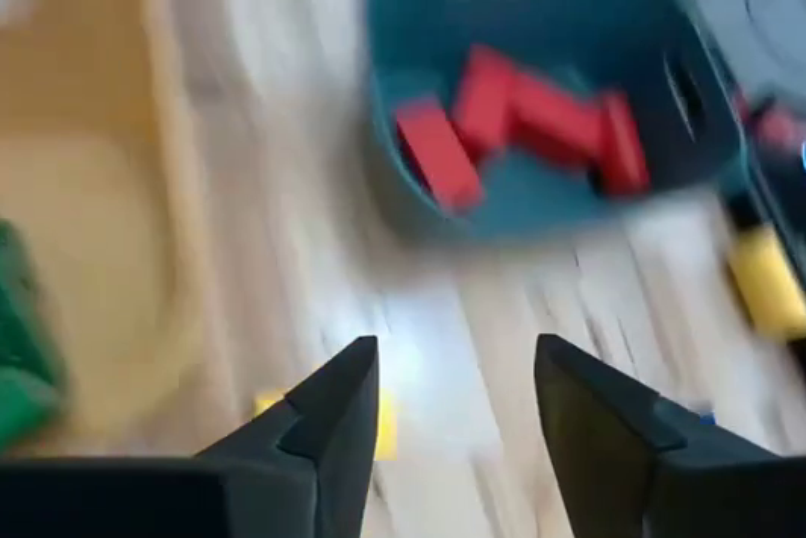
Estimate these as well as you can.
As a diptych made by cutting this image in two, which panel shows the yellow block @ (776, 302), right or left?
Answer: right
Would the yellow block @ (776, 302) mostly fit inside a crop of the image's right half?
Answer: yes
Hit the yellow tray @ (52, 123) sideways toward the farthest side edge of the frame. Which way is that, left or right?
Answer: right
